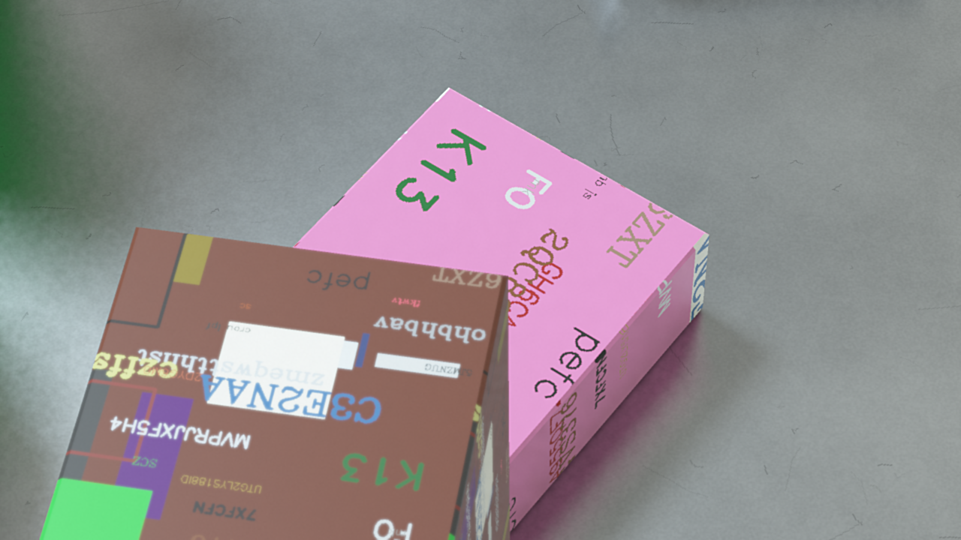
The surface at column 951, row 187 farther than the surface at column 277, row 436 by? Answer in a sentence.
The camera's distance to the surface at column 951, row 187 is greater than its distance to the surface at column 277, row 436 by 9.2 in.
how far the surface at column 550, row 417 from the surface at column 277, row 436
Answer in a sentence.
The estimated distance from the surface at column 277, row 436 to the surface at column 550, row 417 is 6.6 in.
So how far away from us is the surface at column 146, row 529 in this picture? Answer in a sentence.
The estimated depth of the surface at column 146, row 529 from the camera is 17.1 in.
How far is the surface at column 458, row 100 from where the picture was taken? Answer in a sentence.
By my estimate, the surface at column 458, row 100 is 25.9 in from the camera.
